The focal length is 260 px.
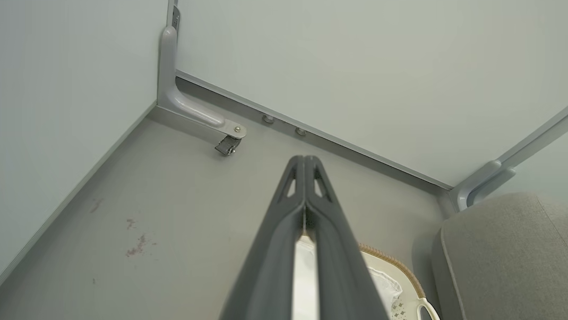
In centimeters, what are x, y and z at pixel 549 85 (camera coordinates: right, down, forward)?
(64.5, -17.9, 55.7)

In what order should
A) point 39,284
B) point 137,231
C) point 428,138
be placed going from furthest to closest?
point 428,138
point 137,231
point 39,284

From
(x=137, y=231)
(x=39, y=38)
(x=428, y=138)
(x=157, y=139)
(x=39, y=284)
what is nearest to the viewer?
(x=39, y=38)

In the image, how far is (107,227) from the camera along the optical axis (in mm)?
473

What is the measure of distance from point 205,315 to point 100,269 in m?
0.189

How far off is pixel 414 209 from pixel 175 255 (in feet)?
2.303

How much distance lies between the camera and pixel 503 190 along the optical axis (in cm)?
80.8

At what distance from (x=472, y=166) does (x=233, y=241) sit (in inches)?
29.16

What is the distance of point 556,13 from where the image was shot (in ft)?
1.481

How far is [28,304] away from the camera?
371mm

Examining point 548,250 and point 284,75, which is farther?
point 284,75

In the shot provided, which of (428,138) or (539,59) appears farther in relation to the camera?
(428,138)

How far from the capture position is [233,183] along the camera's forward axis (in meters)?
0.627

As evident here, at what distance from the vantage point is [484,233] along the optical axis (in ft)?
1.671

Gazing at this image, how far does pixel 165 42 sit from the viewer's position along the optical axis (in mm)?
475

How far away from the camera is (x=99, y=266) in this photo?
434 millimetres

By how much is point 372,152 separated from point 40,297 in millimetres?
787

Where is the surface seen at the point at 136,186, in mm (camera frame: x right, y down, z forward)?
(-301, 54, 538)

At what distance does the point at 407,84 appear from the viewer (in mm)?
612

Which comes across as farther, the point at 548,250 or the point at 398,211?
the point at 398,211

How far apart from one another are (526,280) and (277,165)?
0.564 meters

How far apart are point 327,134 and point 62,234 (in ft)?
2.065

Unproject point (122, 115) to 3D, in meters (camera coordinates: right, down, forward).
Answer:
(-0.288, -0.080, 0.464)
